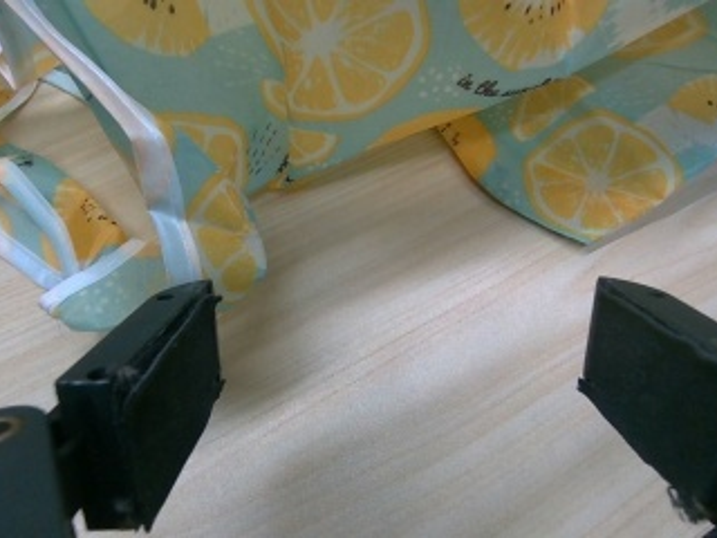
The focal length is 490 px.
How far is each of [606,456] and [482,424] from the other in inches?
1.28

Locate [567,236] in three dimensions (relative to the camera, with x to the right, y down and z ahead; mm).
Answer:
(69, -11, 158)

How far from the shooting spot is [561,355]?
0.140 m

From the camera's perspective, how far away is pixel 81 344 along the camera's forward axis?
15.4 centimetres

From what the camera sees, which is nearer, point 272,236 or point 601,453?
point 601,453

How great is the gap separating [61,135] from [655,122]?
231mm

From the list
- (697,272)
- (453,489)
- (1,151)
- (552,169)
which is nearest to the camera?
(453,489)

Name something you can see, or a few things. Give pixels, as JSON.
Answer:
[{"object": "lemon-print cloth", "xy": [361, 90]}]

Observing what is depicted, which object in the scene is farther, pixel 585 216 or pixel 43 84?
pixel 43 84

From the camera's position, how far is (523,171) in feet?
0.564

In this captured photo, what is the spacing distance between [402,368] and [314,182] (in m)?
0.075

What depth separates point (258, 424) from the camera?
13.8 cm

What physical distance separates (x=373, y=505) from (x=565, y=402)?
60 mm

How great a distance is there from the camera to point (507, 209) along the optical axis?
0.545ft

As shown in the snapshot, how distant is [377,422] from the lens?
0.136 metres

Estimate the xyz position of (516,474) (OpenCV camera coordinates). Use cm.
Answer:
(4.2, 5.4, 12.7)

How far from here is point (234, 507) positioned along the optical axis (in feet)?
0.421

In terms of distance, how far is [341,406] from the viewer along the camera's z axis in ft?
0.455
